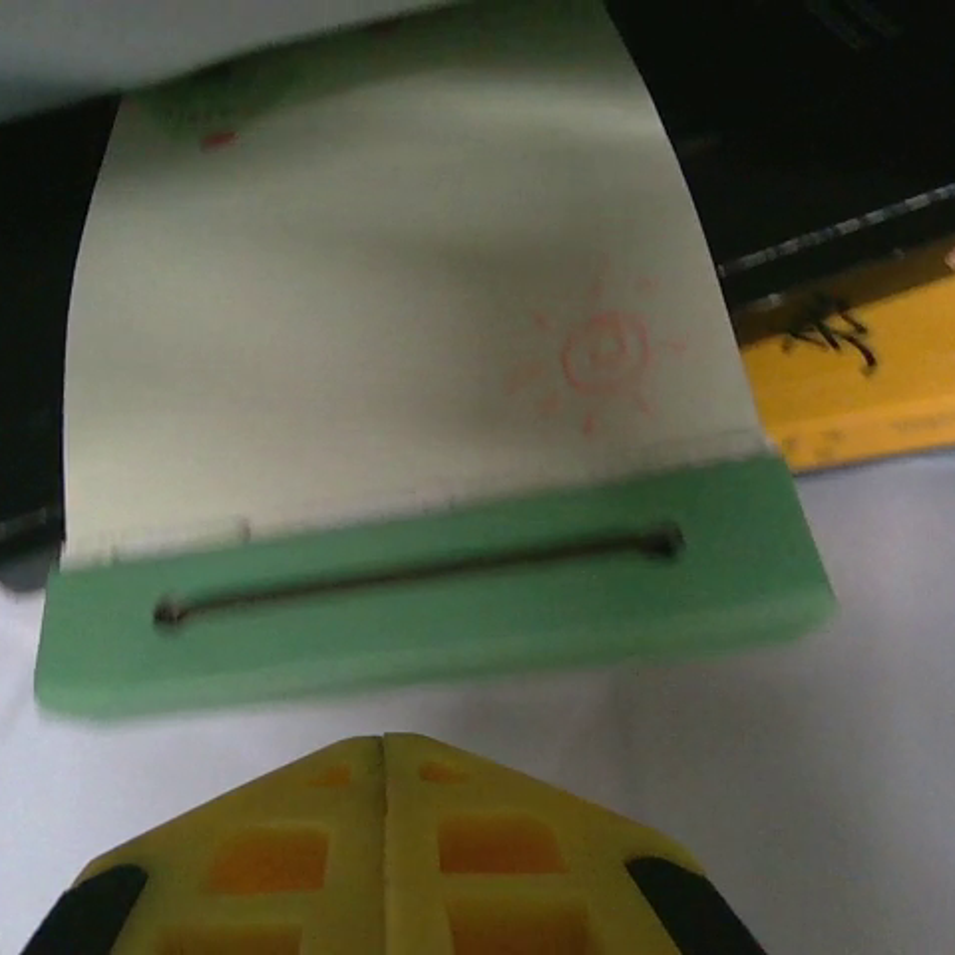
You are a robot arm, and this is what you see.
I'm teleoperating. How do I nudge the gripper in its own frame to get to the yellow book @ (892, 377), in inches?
3.1 inches to the right / 1.4 inches up / 1.8 inches forward.
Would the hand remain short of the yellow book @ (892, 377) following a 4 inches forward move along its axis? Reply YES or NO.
NO.
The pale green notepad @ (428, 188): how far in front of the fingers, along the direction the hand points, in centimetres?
5.9 centimetres.
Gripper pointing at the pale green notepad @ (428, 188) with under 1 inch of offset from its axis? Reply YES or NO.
NO.
